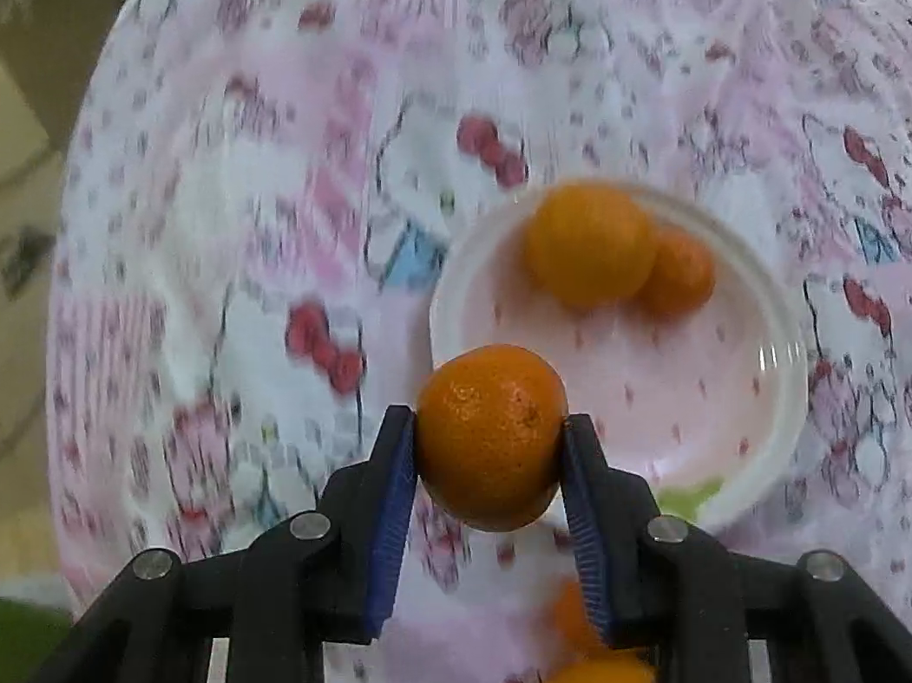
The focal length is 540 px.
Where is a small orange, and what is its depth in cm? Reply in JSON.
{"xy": [490, 415], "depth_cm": 11.0}
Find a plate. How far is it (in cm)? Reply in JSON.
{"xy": [698, 403], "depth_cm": 26.2}
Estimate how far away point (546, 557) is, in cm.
21.5
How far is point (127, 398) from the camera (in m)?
0.22
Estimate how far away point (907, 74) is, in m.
0.43
